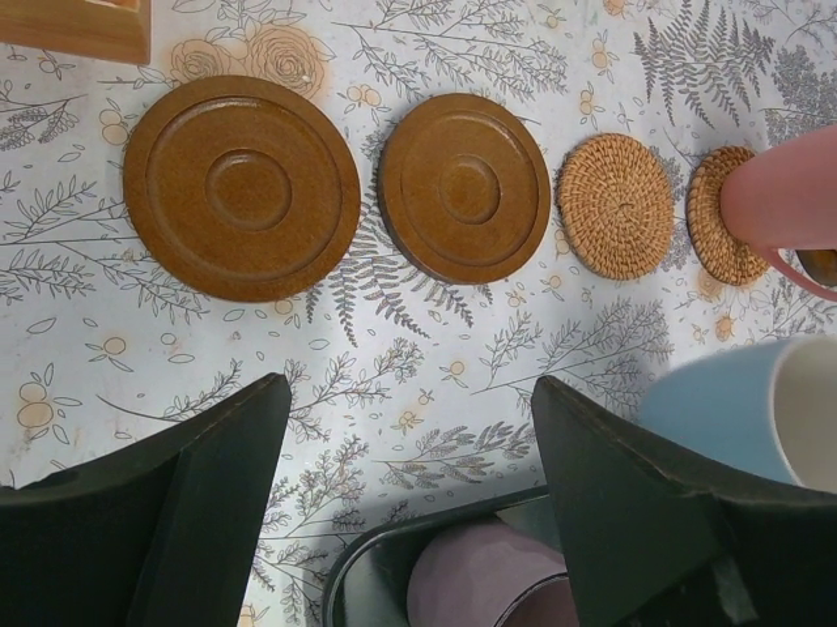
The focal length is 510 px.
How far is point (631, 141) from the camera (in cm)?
34.5
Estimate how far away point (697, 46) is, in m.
0.38
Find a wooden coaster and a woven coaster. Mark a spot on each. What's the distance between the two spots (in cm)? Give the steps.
Wooden coaster: at (242, 188), depth ≈ 24.5 cm
Woven coaster: at (615, 192), depth ≈ 34.0 cm
Gap in the image plane ≈ 21.8 cm
Depth gap = 34.0 - 24.5 = 9.5 cm
Total distance = √(gap in the image plane² + depth gap²) = √(21.8² + 9.5²) = 23.8 cm
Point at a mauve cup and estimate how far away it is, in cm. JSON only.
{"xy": [484, 575], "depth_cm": 23.7}
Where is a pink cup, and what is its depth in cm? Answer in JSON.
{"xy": [777, 196], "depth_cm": 33.2}
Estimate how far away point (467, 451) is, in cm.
30.3
